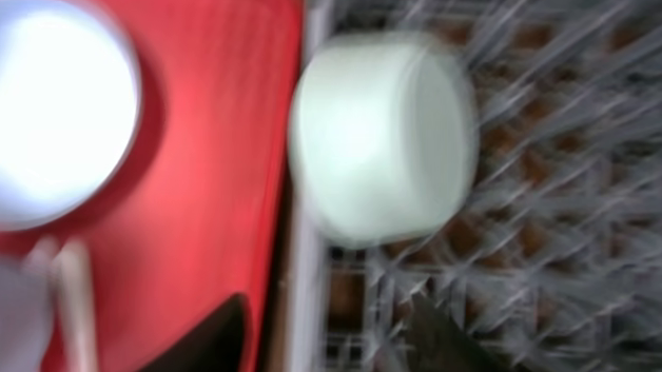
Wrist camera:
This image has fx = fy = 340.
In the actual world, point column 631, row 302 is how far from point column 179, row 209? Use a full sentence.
The 3D distance between point column 631, row 302 and point column 179, row 209 comes to 35.4 centimeters.
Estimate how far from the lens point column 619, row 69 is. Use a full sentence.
The range from the camera to point column 619, row 69 is 27.6 centimeters.
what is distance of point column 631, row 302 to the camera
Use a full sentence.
The distance between the lens and point column 631, row 302 is 25.8 centimeters.
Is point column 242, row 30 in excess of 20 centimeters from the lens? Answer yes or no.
Yes.
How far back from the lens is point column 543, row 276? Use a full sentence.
The depth of point column 543, row 276 is 26.1 centimeters.
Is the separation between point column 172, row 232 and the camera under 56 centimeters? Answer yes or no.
Yes.
